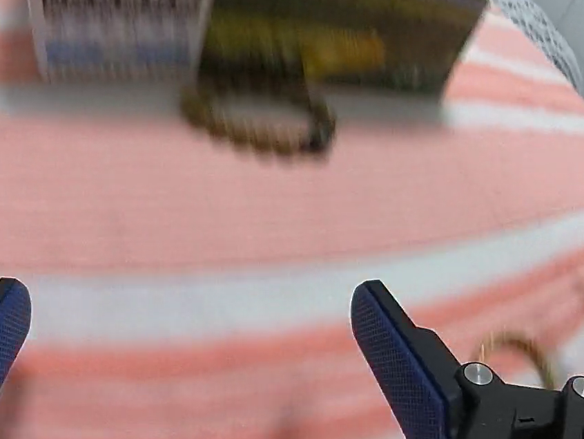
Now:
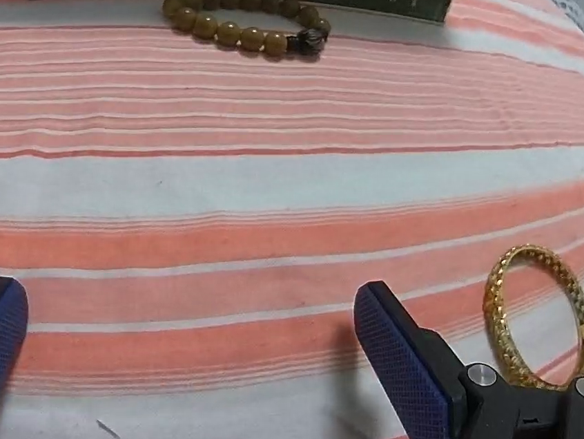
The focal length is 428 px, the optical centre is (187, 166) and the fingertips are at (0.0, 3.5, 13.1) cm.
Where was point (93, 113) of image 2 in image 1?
[119, 223]
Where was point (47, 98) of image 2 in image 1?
[73, 207]
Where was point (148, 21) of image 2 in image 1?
[164, 113]
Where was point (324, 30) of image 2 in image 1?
[332, 122]
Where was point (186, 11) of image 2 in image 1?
[203, 111]
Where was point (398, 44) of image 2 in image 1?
[399, 128]
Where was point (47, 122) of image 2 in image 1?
[75, 233]
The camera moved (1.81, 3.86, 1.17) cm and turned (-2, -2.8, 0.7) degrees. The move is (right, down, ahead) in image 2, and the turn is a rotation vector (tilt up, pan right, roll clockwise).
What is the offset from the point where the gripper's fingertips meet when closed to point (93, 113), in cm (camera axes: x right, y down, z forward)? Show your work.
Match in image 1: (119, 223)
Lens distortion: small
Without the rotation = (119, 223) rotated by (2, 2.8, -0.7) degrees = (141, 208)
Disparity in y = 208 - 113 = 95 px
Pixels from centre = 208 - 166 = 42 px
Depth = (focal length · move down - pixels from centre · move ahead) / disparity = (428 · 3.86 - 42 · 1.17) / 95 = (1652.08 - 49.14) / 95 = 1602.94 / 95 = 16.9 cm
Right of the camera = (x - centre x) · depth / focal length = (93 - 187) · 16.9 / 428 = -3.7 cm
Down from the camera = (y - centre y) · depth / focal length = (113 - 166) · 16.9 / 428 = -2.1 cm
From the fingertips = (right, down, depth) - fingertips = (-3.7, -2.1, 16.9) - (0.0, 3.5, 13.1) = (-3.7, -5.6, 3.8) cm
Between the fingers? no
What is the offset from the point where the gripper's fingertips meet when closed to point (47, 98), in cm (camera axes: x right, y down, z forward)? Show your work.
Match in image 1: (73, 207)
Lens distortion: small
Without the rotation = (73, 207) rotated by (2, 2.8, -0.7) degrees = (96, 193)
Disparity in y = 193 - 98 = 95 px
Pixels from centre = 193 - 166 = 27 px
Depth = (focal length · move down - pixels from centre · move ahead) / disparity = (428 · 3.86 - 27 · 1.17) / 95 = (1652.08 - 31.59) / 95 = 1620.49 / 95 = 17.1 cm
Right of the camera ≈ -5.9 cm
Down from the camera ≈ -2.8 cm
From the fingertips = (right, down, depth) - fingertips = (-5.9, -2.8, 17.1) - (0.0, 3.5, 13.1) = (-5.9, -6.3, 4.0) cm
Between the fingers? no
